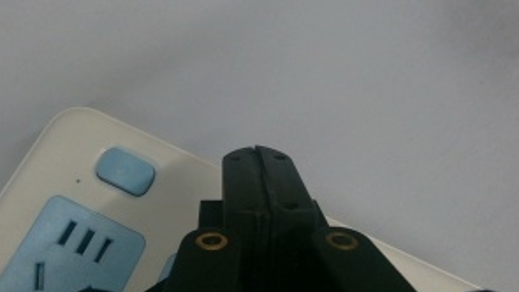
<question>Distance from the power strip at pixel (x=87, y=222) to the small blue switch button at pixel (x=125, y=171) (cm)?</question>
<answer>roughly 2.0 centimetres</answer>
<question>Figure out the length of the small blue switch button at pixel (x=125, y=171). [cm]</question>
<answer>About 1.9 centimetres.</answer>
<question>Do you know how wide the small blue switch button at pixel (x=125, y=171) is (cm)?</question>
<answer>Somewhere near 1.1 centimetres.</answer>
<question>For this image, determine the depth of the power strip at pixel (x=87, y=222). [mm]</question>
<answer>I'd estimate 118 millimetres.</answer>
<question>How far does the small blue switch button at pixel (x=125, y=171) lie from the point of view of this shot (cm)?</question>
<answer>Close to 12.4 centimetres.</answer>
